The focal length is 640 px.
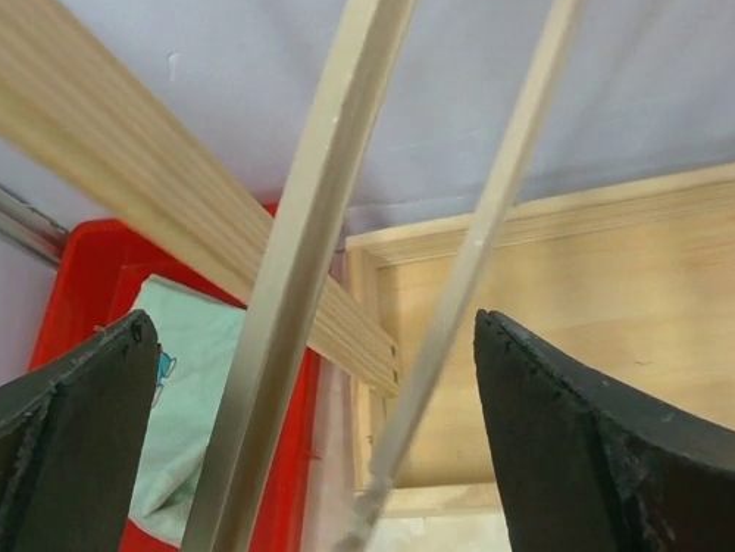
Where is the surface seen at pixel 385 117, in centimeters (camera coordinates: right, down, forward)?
(1.4, -13.2, 52.5)

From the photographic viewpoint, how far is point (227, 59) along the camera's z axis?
0.456 metres

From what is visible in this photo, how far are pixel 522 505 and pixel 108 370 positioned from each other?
3.10 inches

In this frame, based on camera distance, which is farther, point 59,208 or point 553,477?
point 59,208

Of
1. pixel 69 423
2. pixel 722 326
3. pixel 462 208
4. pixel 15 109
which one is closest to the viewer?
pixel 69 423

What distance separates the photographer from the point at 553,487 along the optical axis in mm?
106

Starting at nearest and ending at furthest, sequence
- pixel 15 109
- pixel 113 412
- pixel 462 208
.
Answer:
pixel 113 412
pixel 15 109
pixel 462 208

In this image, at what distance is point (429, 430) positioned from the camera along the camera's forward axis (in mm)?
538

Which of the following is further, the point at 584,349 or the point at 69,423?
the point at 584,349

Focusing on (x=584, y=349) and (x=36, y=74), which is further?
(x=584, y=349)

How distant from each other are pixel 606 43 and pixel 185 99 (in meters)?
0.317

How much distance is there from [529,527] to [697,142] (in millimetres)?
537

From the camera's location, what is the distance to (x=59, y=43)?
180 mm

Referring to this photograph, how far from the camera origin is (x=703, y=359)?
0.501 metres

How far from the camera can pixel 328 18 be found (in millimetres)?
427

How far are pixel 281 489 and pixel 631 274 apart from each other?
1.085 ft

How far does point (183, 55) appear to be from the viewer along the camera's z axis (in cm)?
44.9

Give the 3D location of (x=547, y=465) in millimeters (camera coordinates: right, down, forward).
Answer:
(29, 31, 107)

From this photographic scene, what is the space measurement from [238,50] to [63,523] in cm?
41.2

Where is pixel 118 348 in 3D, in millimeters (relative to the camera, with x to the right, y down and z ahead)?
(-47, 13, 116)

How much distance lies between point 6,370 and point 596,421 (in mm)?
649

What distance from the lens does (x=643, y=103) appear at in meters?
0.518

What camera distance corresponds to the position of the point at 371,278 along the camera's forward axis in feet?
1.917
